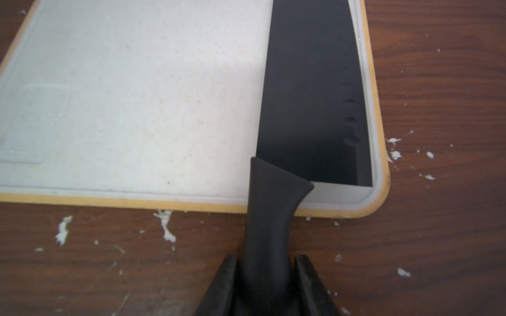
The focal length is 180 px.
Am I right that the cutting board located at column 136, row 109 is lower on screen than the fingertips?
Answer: No
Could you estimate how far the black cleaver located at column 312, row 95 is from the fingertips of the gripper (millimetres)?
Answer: Approximately 101 millimetres
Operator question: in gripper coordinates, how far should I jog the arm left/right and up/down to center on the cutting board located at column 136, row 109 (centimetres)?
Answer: 8.4 centimetres to the left, 6.1 centimetres up
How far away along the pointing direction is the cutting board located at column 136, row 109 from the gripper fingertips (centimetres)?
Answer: Approximately 5.9 centimetres
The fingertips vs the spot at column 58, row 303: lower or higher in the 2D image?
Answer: Higher
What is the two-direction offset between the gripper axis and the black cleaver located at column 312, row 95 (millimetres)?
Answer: 36 millimetres to the right, 69 millimetres up
